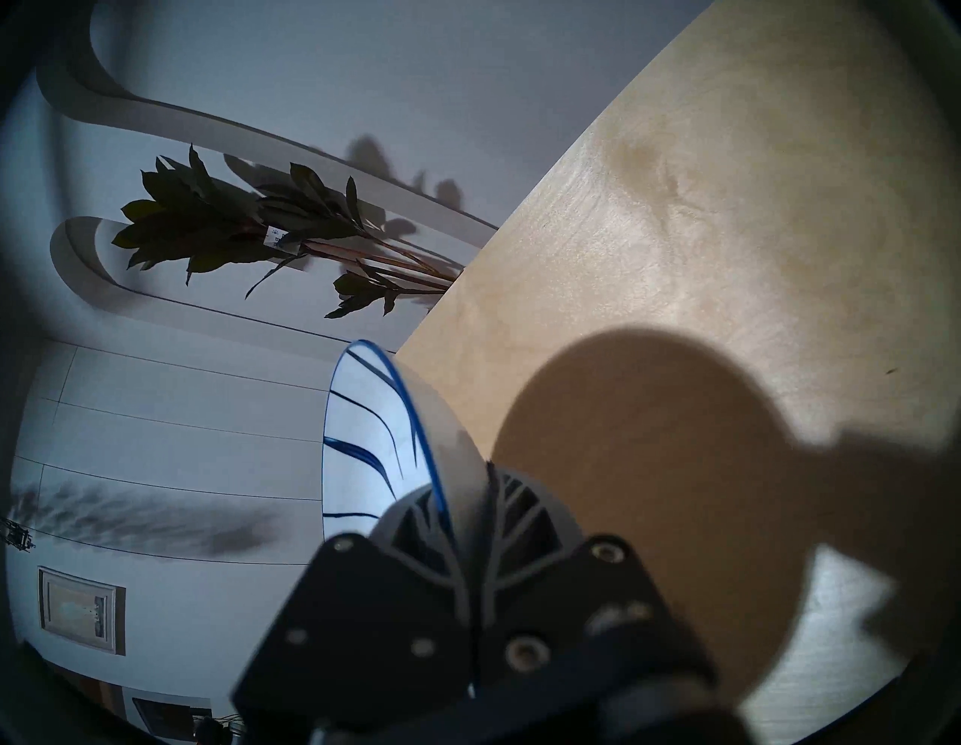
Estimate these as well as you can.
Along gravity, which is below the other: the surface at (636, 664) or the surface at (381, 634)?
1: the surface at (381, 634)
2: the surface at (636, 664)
2
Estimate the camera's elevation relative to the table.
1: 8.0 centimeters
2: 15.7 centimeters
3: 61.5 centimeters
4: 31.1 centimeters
2
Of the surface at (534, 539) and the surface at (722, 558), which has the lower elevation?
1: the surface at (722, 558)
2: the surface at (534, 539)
1
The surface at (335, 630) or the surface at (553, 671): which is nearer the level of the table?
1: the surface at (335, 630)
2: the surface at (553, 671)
2
